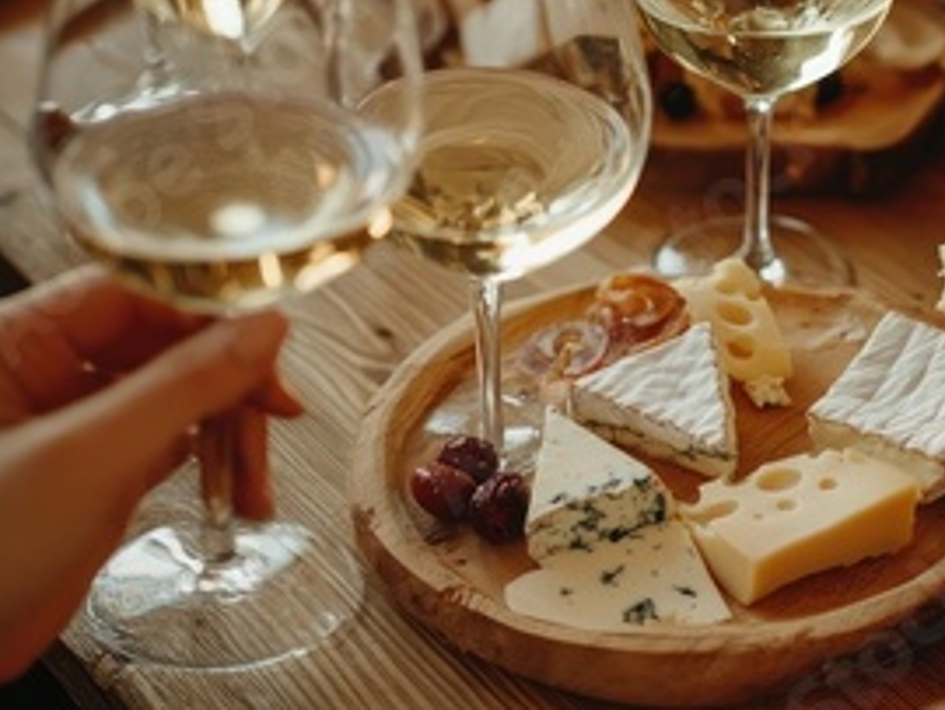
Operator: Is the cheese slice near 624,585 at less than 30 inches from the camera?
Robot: No
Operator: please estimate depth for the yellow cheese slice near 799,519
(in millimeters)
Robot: Looks like 961 millimeters.
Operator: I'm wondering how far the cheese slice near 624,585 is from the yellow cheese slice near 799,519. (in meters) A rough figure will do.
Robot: My estimate is 0.06 meters.
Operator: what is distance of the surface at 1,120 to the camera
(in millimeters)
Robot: Close to 1284 millimeters.
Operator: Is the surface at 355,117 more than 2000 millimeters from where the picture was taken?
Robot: No
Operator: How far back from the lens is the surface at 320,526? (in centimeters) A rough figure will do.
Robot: Somewhere near 102 centimeters.
